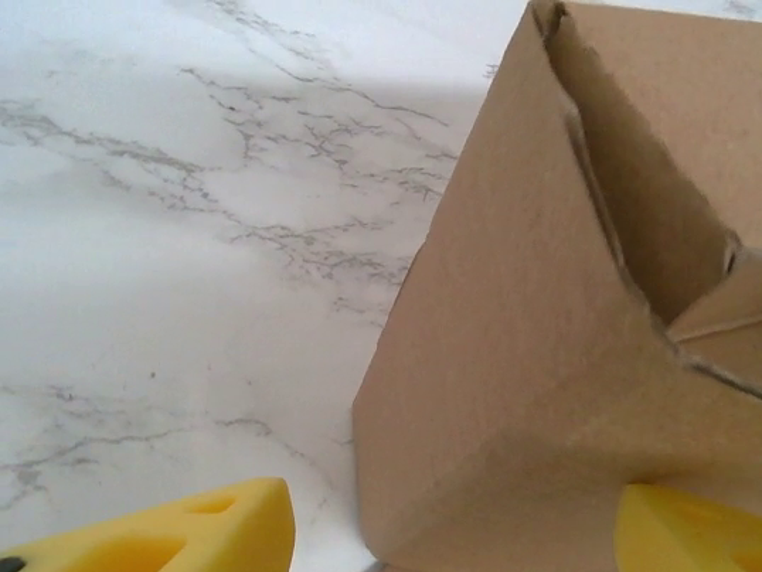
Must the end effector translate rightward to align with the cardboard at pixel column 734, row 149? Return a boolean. true
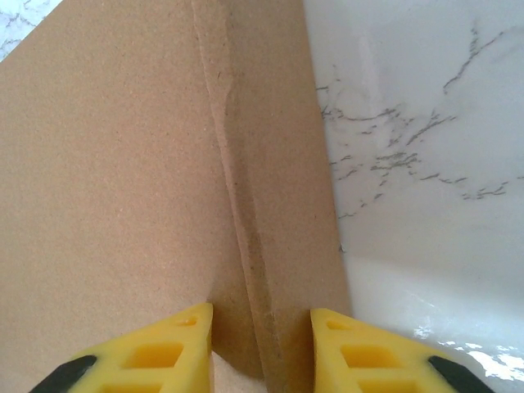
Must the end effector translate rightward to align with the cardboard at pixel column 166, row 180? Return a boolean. false
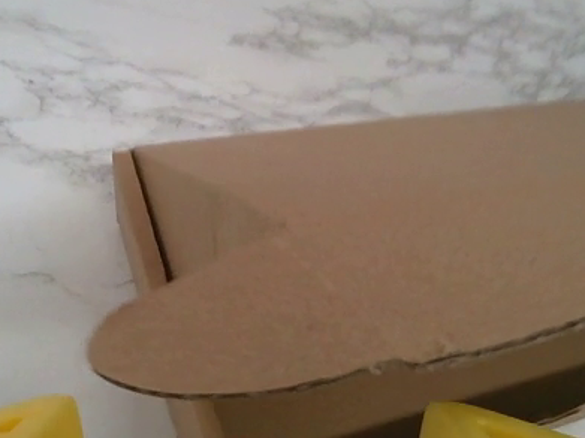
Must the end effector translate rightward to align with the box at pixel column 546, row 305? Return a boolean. true
